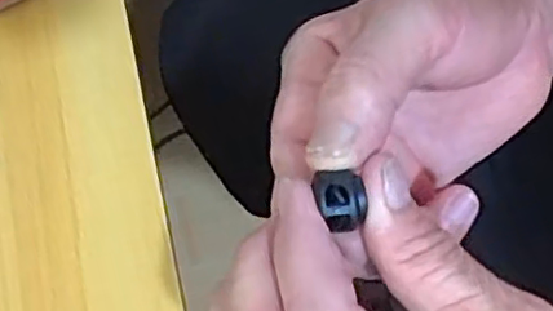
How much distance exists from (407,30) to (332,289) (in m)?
0.080

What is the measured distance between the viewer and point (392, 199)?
0.207 m

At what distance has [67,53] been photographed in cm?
34.9

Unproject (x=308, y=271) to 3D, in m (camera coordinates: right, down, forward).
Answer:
(0.008, 0.028, 0.193)

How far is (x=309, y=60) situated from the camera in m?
0.252

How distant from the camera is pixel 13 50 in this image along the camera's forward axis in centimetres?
35.0

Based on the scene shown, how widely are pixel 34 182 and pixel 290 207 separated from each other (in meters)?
0.162

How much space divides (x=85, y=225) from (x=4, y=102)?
70 mm

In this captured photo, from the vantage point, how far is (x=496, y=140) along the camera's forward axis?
27.9cm

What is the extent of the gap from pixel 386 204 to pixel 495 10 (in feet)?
0.264

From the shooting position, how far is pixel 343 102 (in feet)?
0.711

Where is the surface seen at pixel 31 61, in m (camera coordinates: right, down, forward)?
(-0.111, -0.043, 0.348)

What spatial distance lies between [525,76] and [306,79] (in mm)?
77

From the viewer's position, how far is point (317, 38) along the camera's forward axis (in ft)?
0.836

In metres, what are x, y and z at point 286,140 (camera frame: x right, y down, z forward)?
(0.003, -0.005, 0.240)

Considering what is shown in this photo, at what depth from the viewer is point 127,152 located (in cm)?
33.7

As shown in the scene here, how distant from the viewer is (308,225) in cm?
20.2
